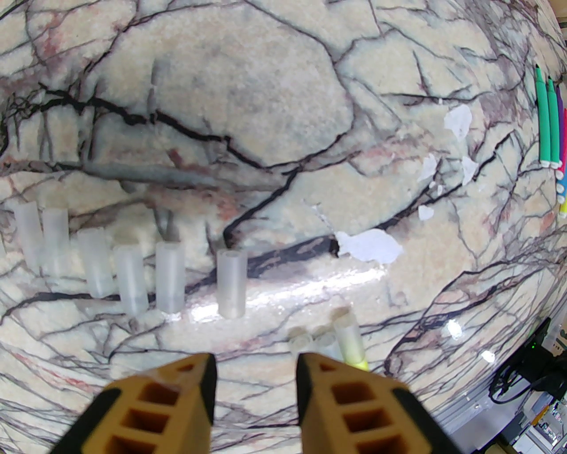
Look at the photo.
ok so the spot at pixel (58, 175) and the spot at pixel (265, 373), which one is further away from the camera in this shot
=> the spot at pixel (265, 373)
What's the depth of the spot at pixel (460, 168) in this frame?
=> about 17.2 centimeters
Is it the case that the spot at pixel (48, 61) is closer to the camera than the spot at pixel (29, 320)?
=> yes
